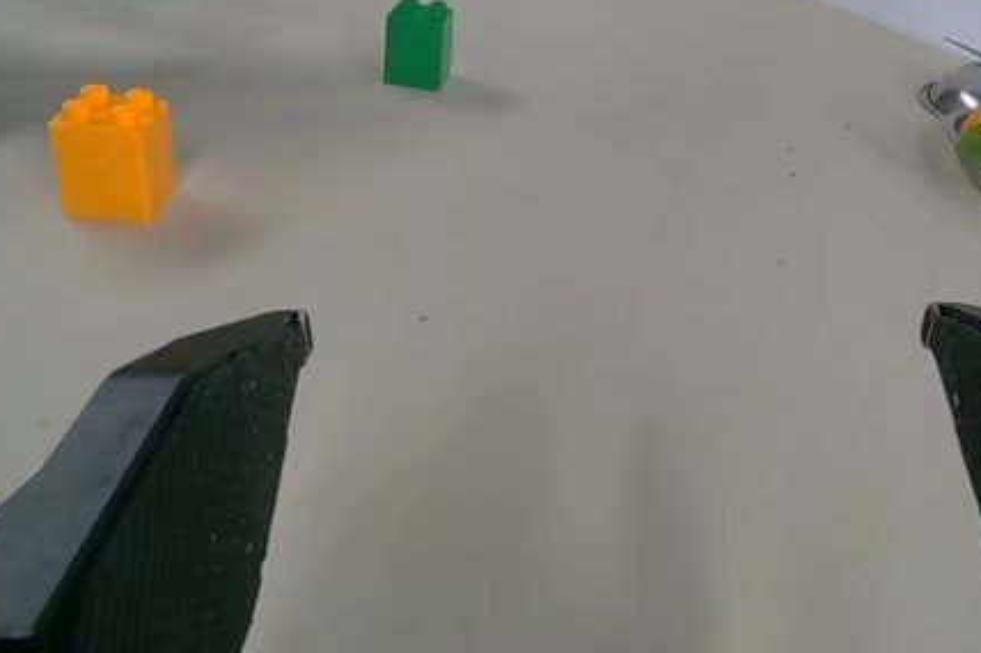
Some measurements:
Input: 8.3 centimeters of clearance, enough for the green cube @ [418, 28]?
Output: Yep.
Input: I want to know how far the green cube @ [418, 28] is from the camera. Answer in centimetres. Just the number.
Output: 47.6
